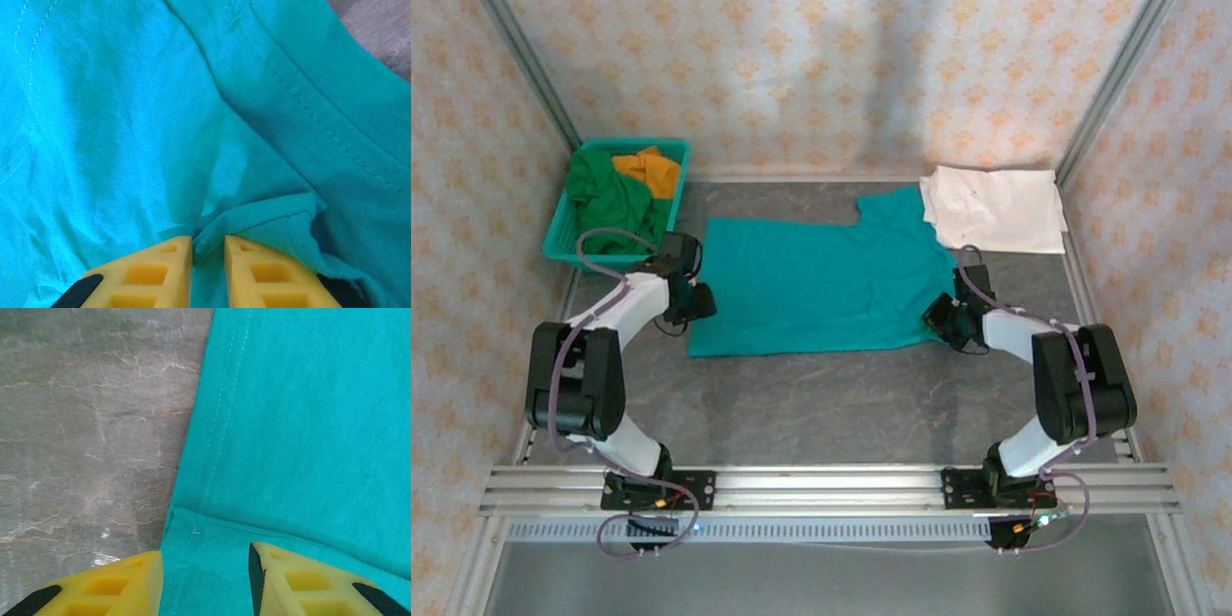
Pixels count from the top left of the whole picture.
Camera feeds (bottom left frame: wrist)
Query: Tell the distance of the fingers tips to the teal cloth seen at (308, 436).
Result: 0.082 m.
